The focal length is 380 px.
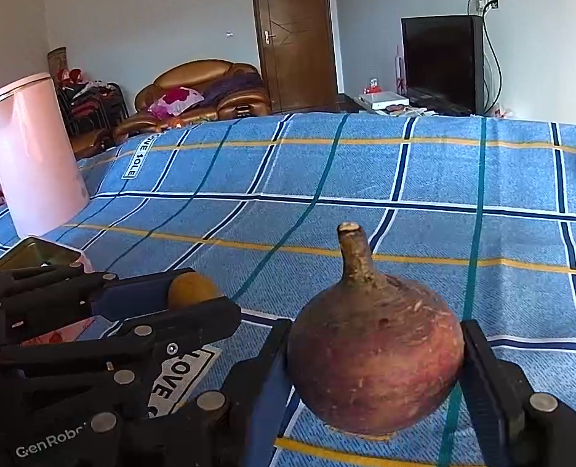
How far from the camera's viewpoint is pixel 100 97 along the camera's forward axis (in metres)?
3.517

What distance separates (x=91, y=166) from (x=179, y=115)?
2.875m

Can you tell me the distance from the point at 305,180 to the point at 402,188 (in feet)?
0.332

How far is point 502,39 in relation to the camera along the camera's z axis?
4.133 feet

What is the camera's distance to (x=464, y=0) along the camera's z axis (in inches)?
56.69

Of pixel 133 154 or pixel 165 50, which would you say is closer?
pixel 133 154

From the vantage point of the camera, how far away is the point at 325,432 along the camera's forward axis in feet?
0.529

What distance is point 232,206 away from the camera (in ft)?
1.302

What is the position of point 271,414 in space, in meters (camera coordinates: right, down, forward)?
(-0.006, 0.045, 0.087)

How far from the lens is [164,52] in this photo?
3.800 metres

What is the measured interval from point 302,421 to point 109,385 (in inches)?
4.10

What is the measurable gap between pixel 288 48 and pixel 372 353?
4512 millimetres

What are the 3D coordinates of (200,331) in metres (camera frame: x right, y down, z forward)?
(-0.036, 0.039, 0.146)

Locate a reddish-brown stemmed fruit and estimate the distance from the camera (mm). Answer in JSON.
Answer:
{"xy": [376, 361], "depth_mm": 83}

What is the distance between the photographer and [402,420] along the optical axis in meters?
0.083

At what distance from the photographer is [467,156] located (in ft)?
1.075

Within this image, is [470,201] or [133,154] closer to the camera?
[470,201]

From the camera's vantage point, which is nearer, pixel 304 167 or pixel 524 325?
pixel 524 325
